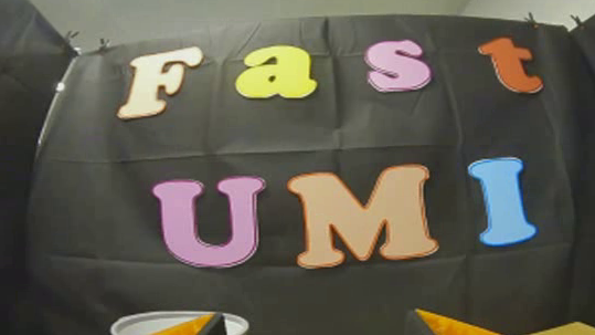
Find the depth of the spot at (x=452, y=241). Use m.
It's about 0.69 m away.
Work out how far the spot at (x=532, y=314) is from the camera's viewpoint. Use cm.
About 62 cm.
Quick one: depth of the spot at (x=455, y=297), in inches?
26 in.
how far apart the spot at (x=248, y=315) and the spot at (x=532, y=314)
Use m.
0.67 m or so.
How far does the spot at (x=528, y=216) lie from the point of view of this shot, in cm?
69 cm.
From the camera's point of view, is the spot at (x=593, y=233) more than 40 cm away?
Yes.
